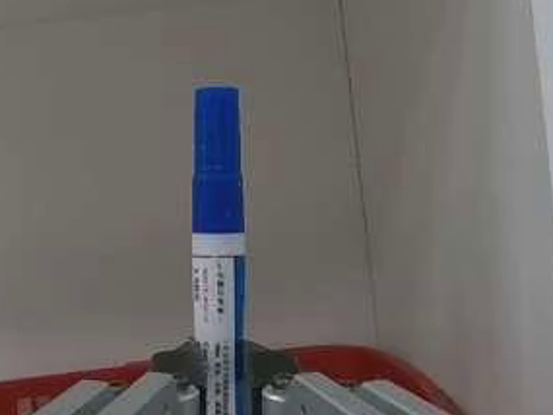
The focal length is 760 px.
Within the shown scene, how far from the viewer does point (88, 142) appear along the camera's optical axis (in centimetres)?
43.8

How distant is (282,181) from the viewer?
0.454 m

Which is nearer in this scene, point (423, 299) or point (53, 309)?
point (423, 299)

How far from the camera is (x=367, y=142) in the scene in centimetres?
43.3

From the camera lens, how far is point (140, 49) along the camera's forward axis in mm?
441

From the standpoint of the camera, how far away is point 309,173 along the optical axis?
45.6 cm

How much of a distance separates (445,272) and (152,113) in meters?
0.201

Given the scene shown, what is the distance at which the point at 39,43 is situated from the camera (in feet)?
1.423

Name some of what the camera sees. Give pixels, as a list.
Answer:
- blue-capped pen [216,255]

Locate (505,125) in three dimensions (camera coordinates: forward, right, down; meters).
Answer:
(0.252, 0.073, -0.027)

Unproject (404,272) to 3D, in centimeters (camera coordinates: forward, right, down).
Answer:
(38.9, 6.3, 3.2)

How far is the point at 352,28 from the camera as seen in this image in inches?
17.08

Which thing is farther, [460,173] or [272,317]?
[272,317]

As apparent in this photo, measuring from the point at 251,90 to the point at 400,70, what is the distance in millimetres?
118

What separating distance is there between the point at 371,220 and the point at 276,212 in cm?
5.5

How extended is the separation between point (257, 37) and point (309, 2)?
3.8 cm

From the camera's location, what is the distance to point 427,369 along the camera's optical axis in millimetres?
370

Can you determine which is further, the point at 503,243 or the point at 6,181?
the point at 6,181
